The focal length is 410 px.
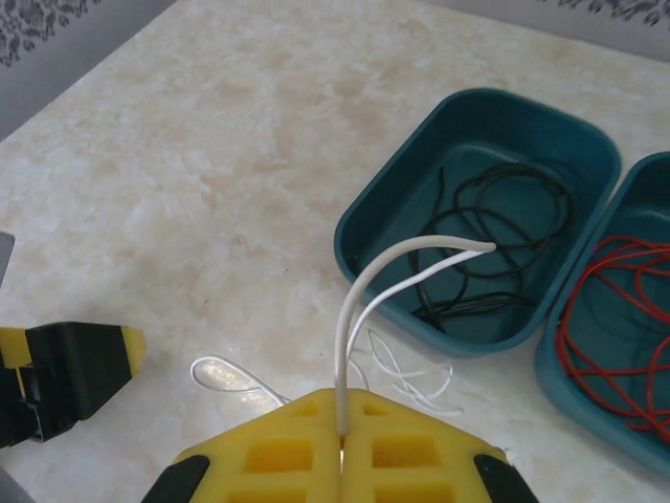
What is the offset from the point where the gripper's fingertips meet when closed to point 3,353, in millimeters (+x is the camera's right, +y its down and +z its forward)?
(-184, 19, 132)

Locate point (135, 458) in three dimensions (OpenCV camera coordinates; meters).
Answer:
(-0.157, 0.159, 0.320)

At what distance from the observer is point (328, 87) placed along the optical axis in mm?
507

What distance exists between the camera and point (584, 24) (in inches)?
19.32

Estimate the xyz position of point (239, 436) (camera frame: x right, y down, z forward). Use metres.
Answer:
(-0.016, 0.031, 0.069)

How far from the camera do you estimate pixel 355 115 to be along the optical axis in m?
0.479

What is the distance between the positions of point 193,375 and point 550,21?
1.888ft

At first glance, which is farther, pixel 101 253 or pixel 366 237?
pixel 101 253

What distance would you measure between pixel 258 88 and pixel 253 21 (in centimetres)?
14.9

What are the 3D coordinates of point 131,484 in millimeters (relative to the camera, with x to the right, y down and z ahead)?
(-156, 174, 311)

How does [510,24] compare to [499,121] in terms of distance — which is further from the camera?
[510,24]

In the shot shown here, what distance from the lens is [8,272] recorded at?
417 millimetres

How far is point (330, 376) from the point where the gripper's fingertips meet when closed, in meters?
0.253

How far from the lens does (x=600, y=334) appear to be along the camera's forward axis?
330 mm

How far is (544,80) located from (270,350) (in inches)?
17.12

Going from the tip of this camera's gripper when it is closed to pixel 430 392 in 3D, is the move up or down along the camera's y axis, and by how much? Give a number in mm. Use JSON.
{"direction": "down", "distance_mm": 72}

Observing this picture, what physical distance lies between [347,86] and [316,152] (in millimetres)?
111

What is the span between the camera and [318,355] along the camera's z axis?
34.7 cm

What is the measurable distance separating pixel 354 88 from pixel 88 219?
33.9 cm

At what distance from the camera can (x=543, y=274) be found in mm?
348

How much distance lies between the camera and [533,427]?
0.305 m

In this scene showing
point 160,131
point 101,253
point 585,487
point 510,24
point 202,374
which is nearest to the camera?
point 585,487

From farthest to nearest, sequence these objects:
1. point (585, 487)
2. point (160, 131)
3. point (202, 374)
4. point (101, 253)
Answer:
point (160, 131)
point (101, 253)
point (202, 374)
point (585, 487)

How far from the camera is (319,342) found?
0.352 meters

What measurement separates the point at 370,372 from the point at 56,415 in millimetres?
215

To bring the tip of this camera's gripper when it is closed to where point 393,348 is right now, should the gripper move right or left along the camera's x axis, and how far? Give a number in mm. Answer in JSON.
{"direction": "right", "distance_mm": 48}

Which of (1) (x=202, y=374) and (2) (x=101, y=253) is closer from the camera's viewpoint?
(1) (x=202, y=374)
